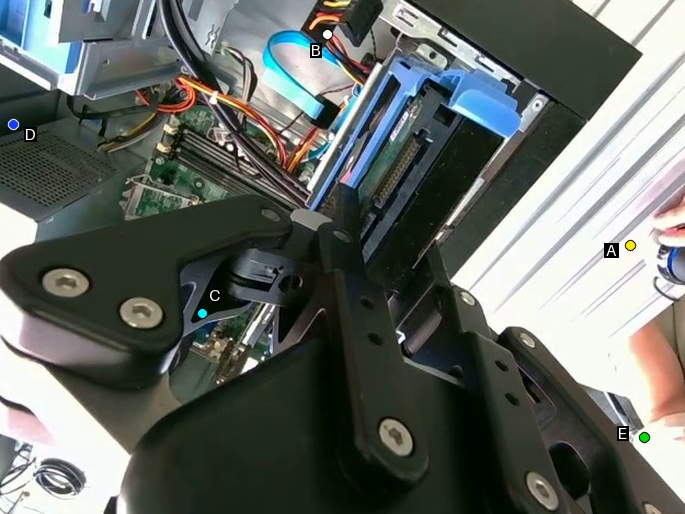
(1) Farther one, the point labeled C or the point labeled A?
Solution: The point labeled A
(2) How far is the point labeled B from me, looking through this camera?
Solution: 23 centimeters
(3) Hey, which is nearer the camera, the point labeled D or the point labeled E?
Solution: The point labeled D
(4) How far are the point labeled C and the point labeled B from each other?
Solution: 18 centimeters
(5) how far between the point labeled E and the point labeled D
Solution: 86 centimeters
